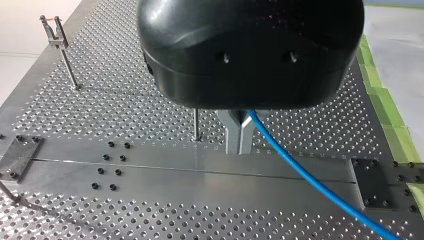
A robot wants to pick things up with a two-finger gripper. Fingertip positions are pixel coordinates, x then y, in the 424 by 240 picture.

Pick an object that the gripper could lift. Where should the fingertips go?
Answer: [[38, 27], [69, 32]]

